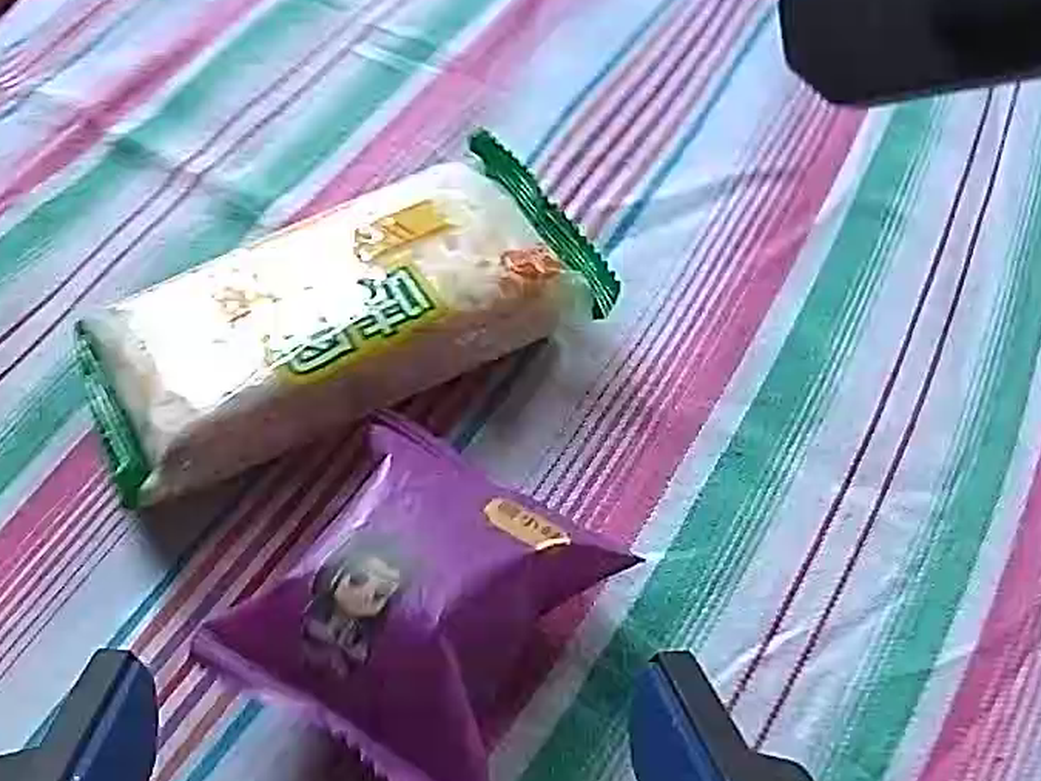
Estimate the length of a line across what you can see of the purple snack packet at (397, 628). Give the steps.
Physical size ≈ 4.9 cm
Edges: (333, 735), (489, 478)
Size in the image = √((489 − 333)² + (735 − 478)²) = 301 px
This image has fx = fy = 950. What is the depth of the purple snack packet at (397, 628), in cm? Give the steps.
Distance = focal length × physical size ÷ size in the image = 950 × 4.9 ÷ 301 = 15.5 cm
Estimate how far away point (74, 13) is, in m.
0.298
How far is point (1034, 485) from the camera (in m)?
0.167
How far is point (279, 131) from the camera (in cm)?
24.9
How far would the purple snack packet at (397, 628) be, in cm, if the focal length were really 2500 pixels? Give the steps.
Distance = focal length × physical size ÷ size in the image = 2500 × 4.9 ÷ 301 = 40.7 cm
